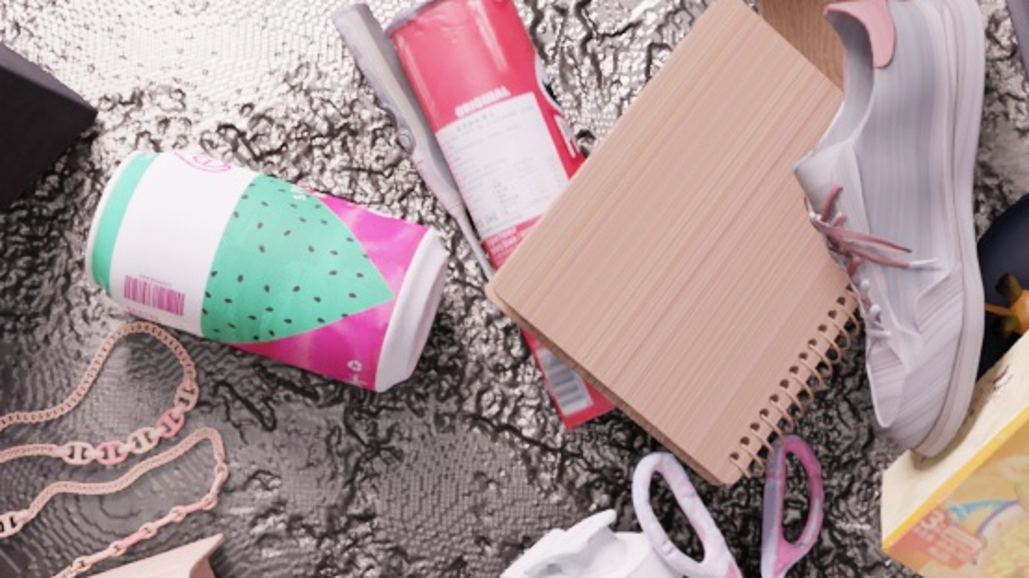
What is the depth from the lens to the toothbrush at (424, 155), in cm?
91.7
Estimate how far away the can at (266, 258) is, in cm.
87.4
